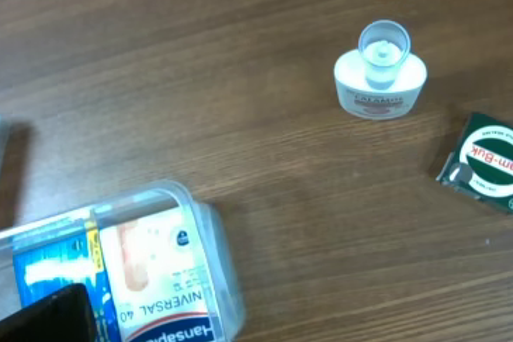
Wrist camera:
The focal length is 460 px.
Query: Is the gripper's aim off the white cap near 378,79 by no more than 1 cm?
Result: No.
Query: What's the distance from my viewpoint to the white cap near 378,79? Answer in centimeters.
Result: 29.3 cm.
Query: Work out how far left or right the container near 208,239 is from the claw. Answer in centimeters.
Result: Left: 9.5 cm.
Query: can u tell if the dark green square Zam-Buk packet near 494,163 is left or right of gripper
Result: Right.
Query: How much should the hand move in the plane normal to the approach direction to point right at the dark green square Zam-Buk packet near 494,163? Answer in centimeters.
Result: Right: 13.2 cm and down: 9.4 cm.
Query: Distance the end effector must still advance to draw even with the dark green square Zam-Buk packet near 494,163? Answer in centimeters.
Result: 24.6 cm.
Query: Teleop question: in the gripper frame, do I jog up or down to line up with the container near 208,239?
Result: Down.
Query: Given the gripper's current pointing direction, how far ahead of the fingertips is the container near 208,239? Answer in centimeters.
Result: 23.0 cm.
